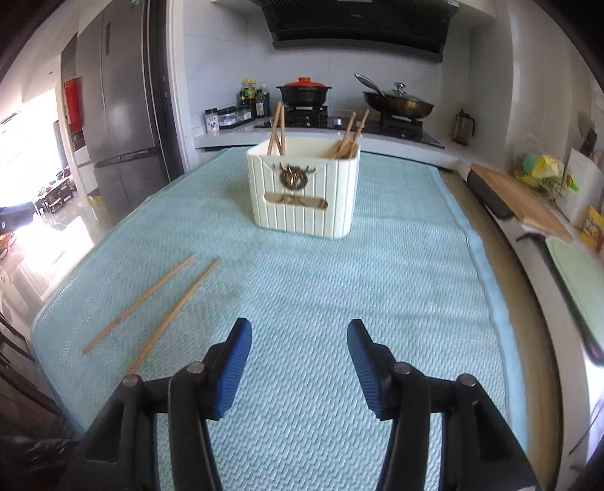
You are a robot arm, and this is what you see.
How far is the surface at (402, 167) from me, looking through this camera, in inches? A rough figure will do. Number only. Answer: 24
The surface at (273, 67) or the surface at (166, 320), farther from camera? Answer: surface at (273, 67)
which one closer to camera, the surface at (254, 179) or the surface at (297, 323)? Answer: surface at (297, 323)
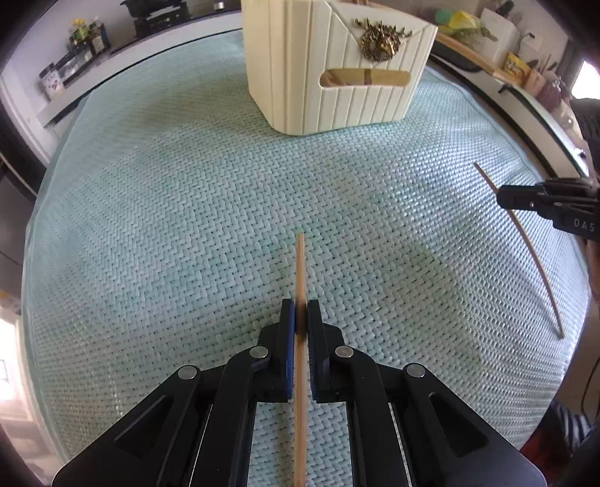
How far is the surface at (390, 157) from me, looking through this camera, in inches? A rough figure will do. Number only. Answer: 7
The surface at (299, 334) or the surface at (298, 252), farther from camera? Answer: surface at (298, 252)
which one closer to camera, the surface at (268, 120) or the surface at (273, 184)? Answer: surface at (273, 184)
